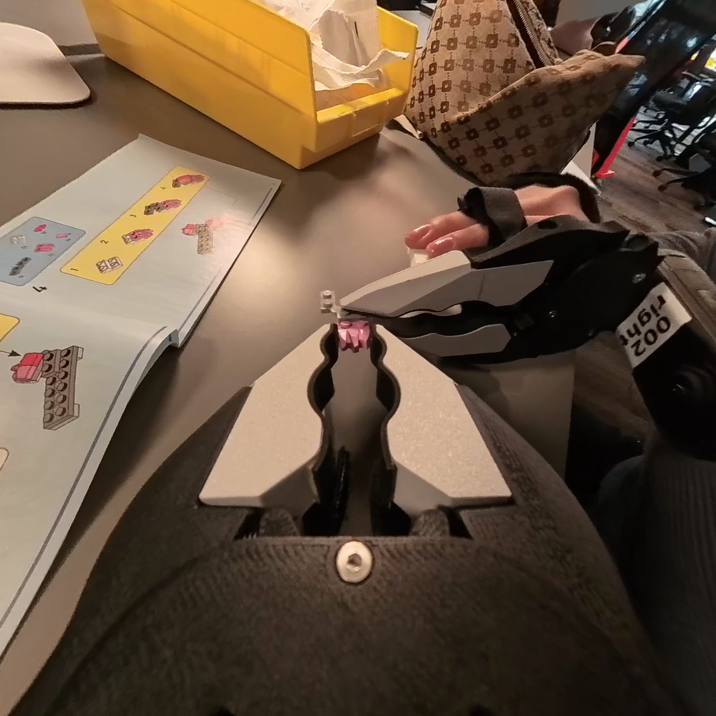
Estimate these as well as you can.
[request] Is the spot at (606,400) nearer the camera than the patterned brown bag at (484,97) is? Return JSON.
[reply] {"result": false}
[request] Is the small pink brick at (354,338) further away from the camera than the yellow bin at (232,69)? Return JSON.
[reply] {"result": false}
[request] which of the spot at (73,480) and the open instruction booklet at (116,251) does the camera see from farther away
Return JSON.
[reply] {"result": "open instruction booklet at (116,251)"}
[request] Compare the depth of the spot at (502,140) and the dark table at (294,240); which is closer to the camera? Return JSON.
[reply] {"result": "dark table at (294,240)"}
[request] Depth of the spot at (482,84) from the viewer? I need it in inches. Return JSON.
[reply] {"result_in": 15.9}
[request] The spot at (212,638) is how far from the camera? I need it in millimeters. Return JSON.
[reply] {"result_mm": 42}
